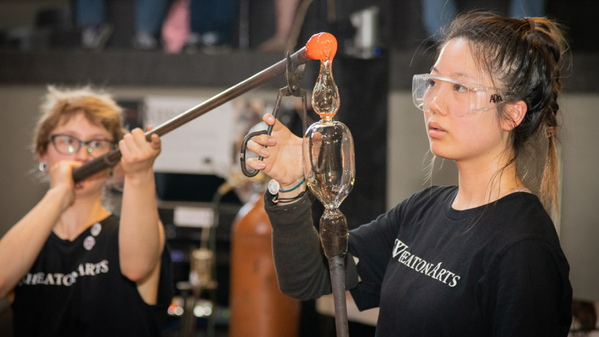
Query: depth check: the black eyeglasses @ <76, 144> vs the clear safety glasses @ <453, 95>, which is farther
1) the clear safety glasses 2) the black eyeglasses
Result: 2
